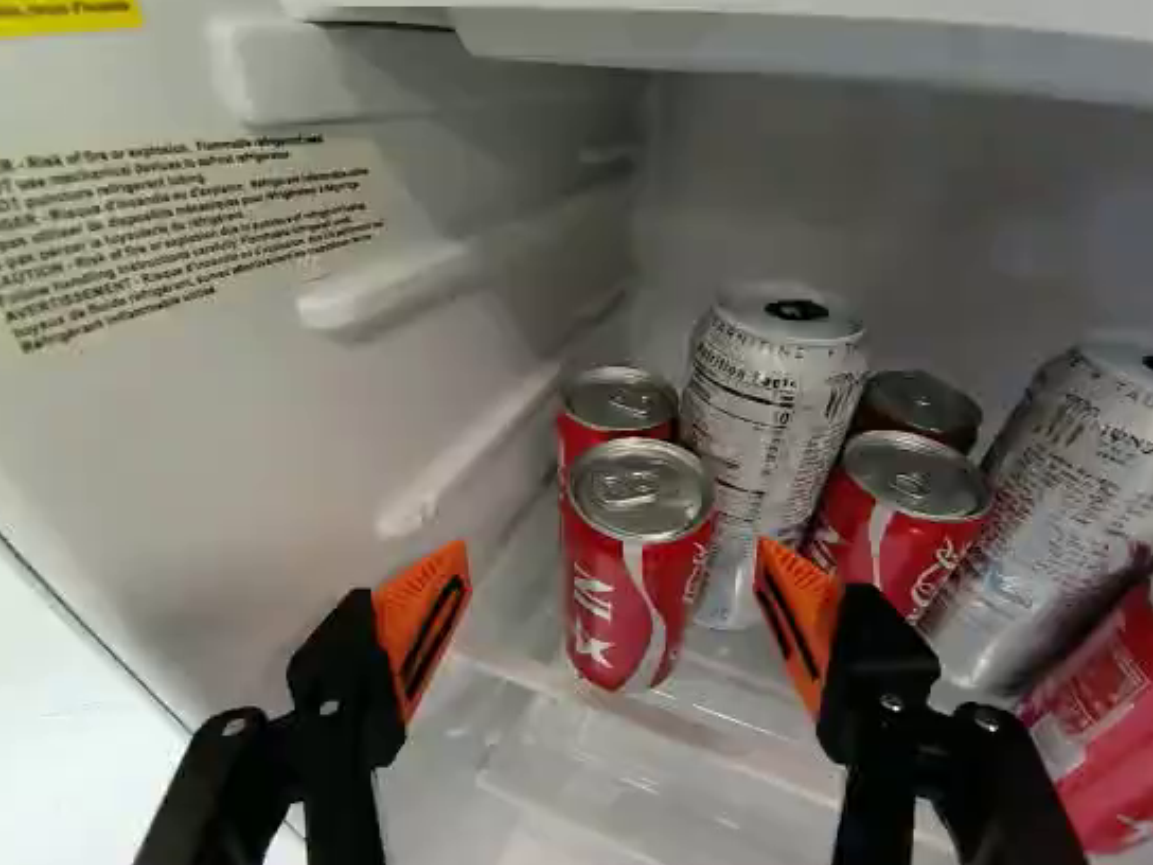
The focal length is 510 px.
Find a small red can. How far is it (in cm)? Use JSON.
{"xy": [632, 598], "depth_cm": 17.9}
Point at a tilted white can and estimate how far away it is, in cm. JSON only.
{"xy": [1105, 490], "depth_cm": 16.1}
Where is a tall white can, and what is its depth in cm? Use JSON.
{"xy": [772, 408], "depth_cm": 17.6}
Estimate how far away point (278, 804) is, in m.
0.110
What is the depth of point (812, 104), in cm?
29.4
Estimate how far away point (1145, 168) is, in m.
0.250
